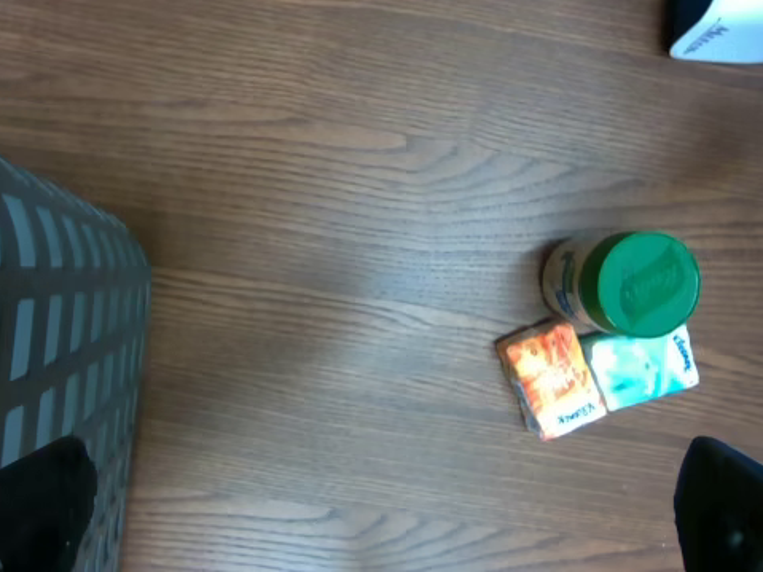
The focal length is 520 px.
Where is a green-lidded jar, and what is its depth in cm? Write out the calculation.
Location: (622, 278)
Edge pixels: (621, 233), (621, 333)
Size in pixels = 333 - 233 = 100 px
Physical size ≈ 6.0 cm
Depth = focal length · physical size / size in pixels = 520 · 6.0 / 100 = 31.2 cm
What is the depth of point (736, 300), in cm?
40.2
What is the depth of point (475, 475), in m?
0.398
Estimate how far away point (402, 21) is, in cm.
37.7
